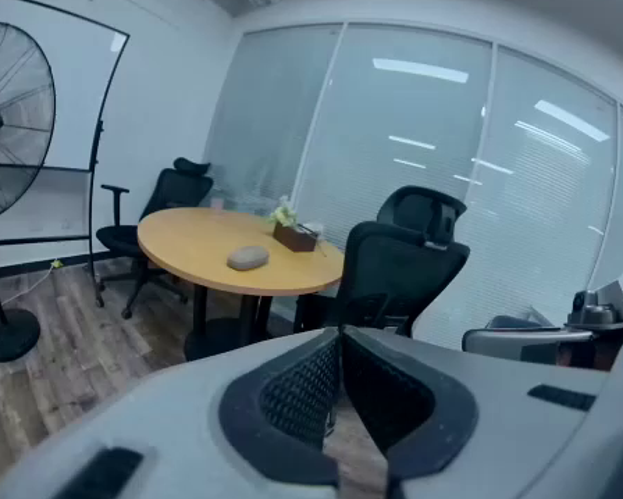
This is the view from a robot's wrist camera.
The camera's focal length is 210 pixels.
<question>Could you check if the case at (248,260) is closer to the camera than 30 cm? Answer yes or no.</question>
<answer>no</answer>
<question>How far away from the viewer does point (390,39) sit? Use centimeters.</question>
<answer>94.8 cm</answer>
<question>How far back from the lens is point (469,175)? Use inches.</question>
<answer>37.8 in</answer>
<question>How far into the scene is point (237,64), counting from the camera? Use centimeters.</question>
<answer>147.6 cm</answer>
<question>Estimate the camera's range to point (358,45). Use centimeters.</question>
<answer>104.4 cm</answer>
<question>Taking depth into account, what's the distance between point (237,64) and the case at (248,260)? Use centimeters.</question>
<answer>197.2 cm</answer>
